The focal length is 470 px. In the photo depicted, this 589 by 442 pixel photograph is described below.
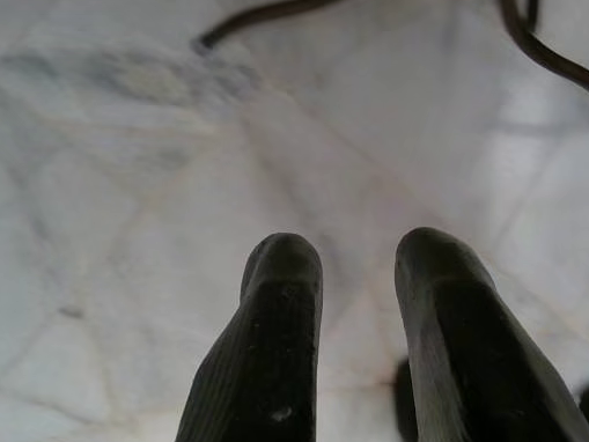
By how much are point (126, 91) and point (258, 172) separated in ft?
0.911

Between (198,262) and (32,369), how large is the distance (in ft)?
0.922

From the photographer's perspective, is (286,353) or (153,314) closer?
(286,353)

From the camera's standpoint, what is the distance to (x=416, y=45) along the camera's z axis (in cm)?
79.4

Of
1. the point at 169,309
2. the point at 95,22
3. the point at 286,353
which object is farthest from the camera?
the point at 95,22

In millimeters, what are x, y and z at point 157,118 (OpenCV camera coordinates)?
(-215, -162, 754)

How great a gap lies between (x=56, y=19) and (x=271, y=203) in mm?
555

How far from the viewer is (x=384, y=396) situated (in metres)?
0.632

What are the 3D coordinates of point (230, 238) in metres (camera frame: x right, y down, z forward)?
(-0.092, 0.026, 0.691)

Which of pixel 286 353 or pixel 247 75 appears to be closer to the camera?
pixel 286 353

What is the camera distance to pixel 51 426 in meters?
0.672

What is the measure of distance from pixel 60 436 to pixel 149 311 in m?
0.212

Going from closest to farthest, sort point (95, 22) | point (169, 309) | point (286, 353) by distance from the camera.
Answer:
point (286, 353) < point (169, 309) < point (95, 22)

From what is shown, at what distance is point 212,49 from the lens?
2.555 ft

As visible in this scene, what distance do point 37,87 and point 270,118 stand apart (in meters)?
0.437

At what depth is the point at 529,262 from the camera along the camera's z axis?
2.147 feet

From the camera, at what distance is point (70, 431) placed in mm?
669

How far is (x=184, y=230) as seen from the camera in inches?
27.58

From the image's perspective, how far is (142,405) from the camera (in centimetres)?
66.7

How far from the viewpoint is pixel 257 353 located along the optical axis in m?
0.062

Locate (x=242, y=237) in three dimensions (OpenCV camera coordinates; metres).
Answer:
(-0.075, 0.025, 0.690)

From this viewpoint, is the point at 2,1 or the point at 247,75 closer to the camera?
the point at 247,75

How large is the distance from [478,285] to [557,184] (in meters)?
0.710
